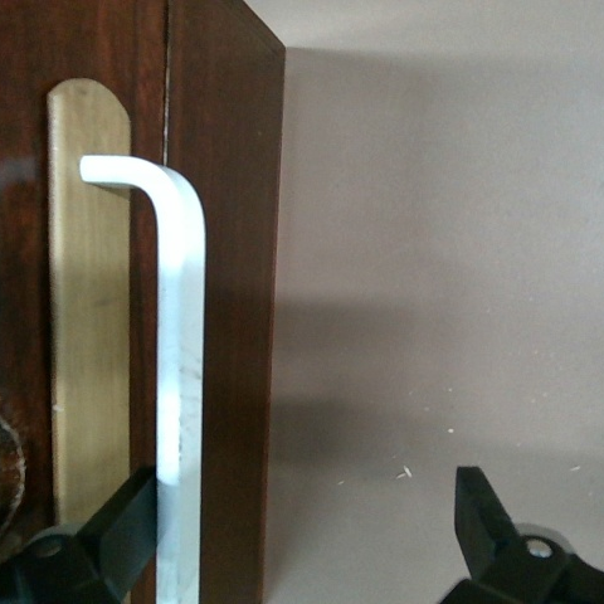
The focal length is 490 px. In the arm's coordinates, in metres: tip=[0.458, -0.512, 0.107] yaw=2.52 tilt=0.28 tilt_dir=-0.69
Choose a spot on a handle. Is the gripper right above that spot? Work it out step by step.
Handle: pixel (175, 200)
Spot straight below the gripper: (381, 402)
Error right in the picture ≈ -0.023 m
Error up in the picture ≈ 0.093 m
Picture right, in the arm's axes = (cos(yaw), sin(yaw)) = (cos(2.52), sin(2.52)) = (-0.813, 0.582)
Picture up, in the arm's axes = (-sin(yaw), cos(yaw)) = (-0.582, -0.813)
Move = error right · picture right + error up · picture up = -0.023 · (-0.813, 0.582) + 0.093 · (-0.582, -0.813) = (-0.035, -0.089) m
Goal = tip + move = (0.458, -0.512) + (-0.035, -0.089) = (0.423, -0.601) m
Length of the move = √((-0.035)² + (-0.089)²) = 0.096 m
Lined up (within 0.02 m)? 0.096 ≥ 0.02, so no
